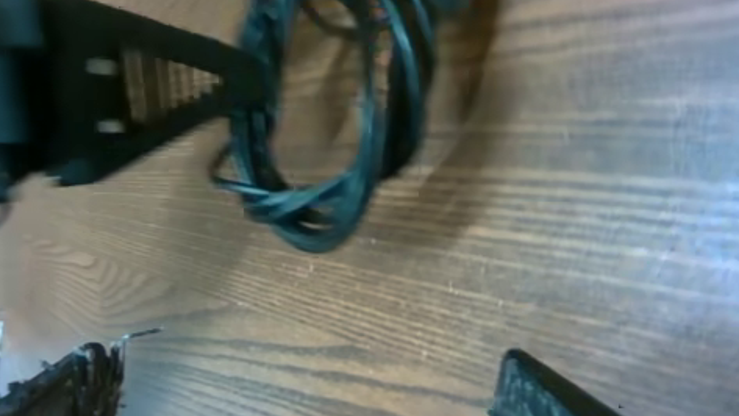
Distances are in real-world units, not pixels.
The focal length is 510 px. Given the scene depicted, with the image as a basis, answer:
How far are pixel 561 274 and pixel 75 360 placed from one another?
0.139 meters

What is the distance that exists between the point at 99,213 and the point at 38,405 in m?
0.460

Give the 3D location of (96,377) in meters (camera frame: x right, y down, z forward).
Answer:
(-0.044, 0.027, 0.078)

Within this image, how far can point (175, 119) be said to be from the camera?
0.184 metres

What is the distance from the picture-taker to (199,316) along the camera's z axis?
0.322 metres

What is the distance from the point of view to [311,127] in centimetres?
25.5

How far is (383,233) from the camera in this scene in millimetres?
218

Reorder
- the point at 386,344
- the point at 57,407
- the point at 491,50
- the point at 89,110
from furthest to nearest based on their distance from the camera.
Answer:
the point at 386,344 > the point at 491,50 > the point at 89,110 > the point at 57,407

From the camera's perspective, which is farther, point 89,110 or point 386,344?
point 386,344

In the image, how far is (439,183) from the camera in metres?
0.200

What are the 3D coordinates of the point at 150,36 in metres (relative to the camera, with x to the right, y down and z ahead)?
(-0.078, -0.061, 0.172)

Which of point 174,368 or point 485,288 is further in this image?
point 174,368

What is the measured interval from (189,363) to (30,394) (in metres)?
0.280

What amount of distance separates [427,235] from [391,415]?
7.4 centimetres

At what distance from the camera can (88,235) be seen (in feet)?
1.602

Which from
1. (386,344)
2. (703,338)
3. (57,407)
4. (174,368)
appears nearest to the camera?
(57,407)

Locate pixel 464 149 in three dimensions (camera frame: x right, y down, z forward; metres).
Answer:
(0.035, -0.022, 0.193)

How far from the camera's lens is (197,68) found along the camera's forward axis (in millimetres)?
186

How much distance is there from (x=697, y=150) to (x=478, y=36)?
0.082 meters

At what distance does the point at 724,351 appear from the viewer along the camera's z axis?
138 millimetres

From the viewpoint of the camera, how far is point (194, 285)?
330 millimetres

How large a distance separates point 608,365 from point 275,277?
16.4 cm
